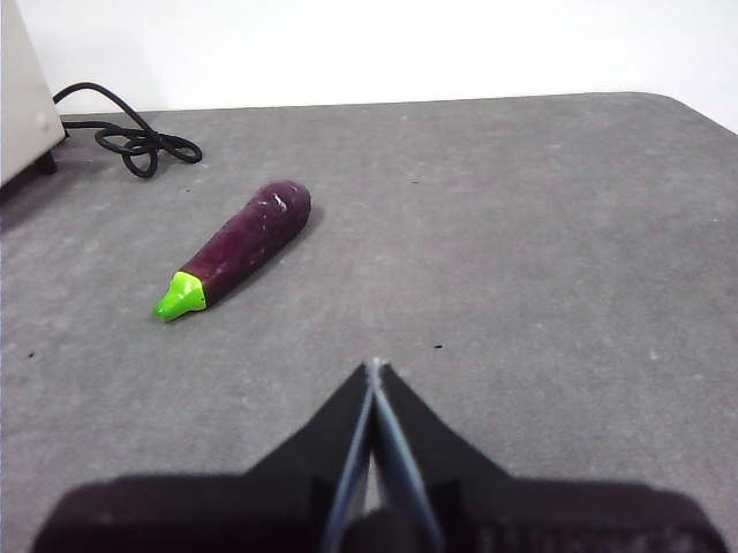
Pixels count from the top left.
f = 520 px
<question>How wide should I open the fingers to get around the eggplant at [272, 218]?</question>
<answer>Approximately 3.7 cm</answer>
<question>What's the depth of the eggplant at [272, 218] in this frame?</question>
<answer>Approximately 38.7 cm</answer>
